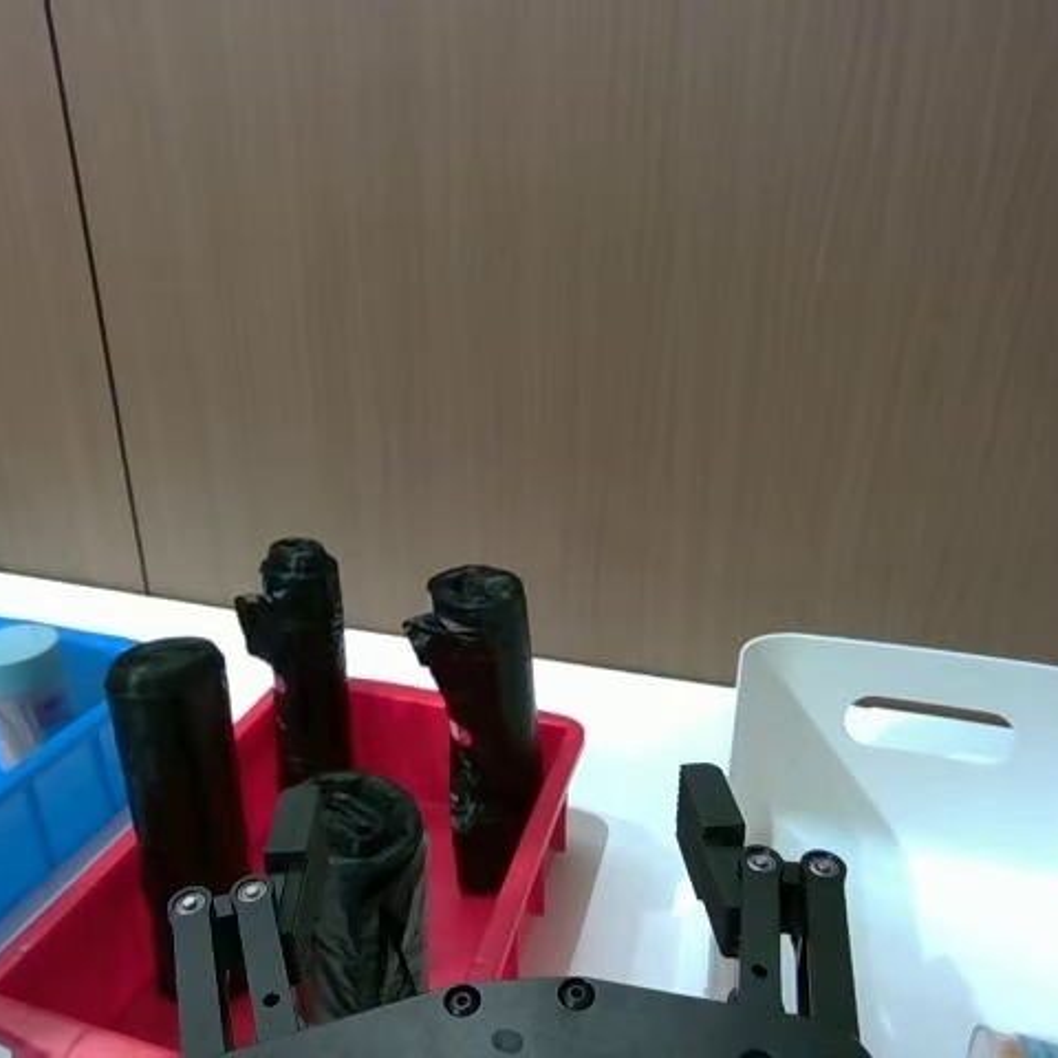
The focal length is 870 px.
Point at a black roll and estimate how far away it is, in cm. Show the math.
Position in the image: (168, 699)
Edge pixels: (132, 822), (241, 807)
Apparent size = √((241 - 132)² + (822 - 807)²) = 110 px
True size ≈ 4.2 cm
Depth = focal length × true size / apparent size = 870 × 4.2 / 110 = 33.2 cm
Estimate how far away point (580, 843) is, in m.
0.471
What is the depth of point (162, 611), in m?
0.730
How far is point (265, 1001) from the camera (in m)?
0.120
